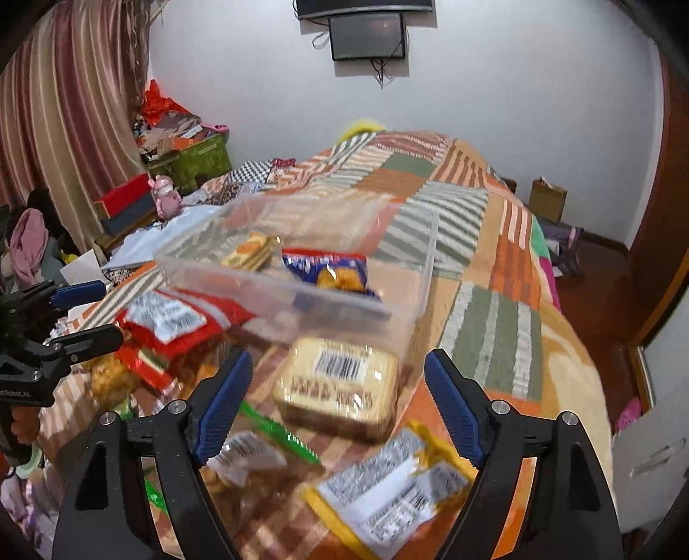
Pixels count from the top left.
Do you think the point at (231, 415) or the barcoded pack seen at (338, 384) is closer to the camera?
=> the point at (231, 415)
How much is the distance from the barcoded pack seen at (338, 384) to the point at (383, 492) (millimeters)?
=> 72 millimeters
How far away from the viewer does the point at (531, 159) sit (millimeters)?
=> 1129 millimeters
Report the depth value at the point at (118, 243). (Unit: millimeters)
=> 853 millimeters
